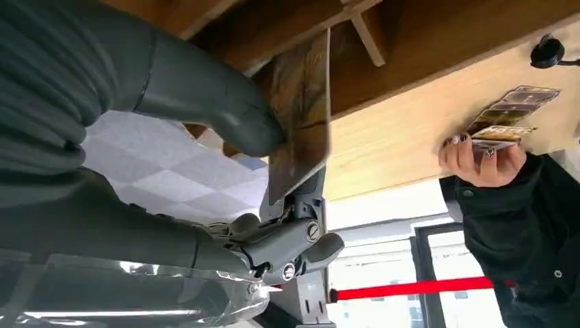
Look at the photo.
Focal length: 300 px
Work out which of pixel [418, 149] and pixel [229, 178] is closer to the camera. Tell me briefly.
Answer:
Pixel [418, 149] is nearer the lens.
Work out which of pixel [234, 171] and pixel [475, 111] is closer to the camera. Tell me briefly.
Answer:
Pixel [475, 111] is nearer the lens.
Work out which of pixel [334, 182] and pixel [347, 233] is closer to the camera. Tell me briefly.
Answer:
Pixel [334, 182] is nearer the lens.
what depth is pixel [355, 177] at
[meters] Tell me briefly.
Answer:
About 0.529 m.
